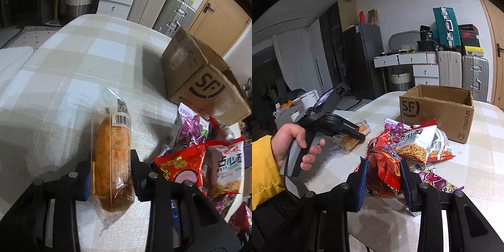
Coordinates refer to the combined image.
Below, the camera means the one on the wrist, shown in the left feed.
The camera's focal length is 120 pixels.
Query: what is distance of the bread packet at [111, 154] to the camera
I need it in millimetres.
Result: 89 millimetres
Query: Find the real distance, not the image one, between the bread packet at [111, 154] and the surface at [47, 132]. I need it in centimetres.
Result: 8.5 centimetres
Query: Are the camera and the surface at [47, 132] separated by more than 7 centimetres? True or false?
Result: True
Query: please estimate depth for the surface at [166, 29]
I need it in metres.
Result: 0.924 metres
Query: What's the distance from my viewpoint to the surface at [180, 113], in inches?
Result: 5.1 inches
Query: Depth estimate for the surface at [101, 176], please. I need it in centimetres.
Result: 8.3 centimetres
